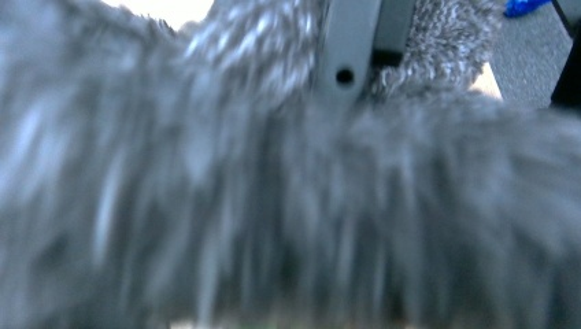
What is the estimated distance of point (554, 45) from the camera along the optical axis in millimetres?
1001

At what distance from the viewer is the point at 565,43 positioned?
100.1 cm

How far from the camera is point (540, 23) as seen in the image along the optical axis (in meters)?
1.055

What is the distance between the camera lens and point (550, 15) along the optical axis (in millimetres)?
1066

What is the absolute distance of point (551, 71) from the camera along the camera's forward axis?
95.5 centimetres

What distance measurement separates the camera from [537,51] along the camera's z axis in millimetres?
1001

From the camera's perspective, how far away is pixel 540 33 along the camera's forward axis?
1.035 meters
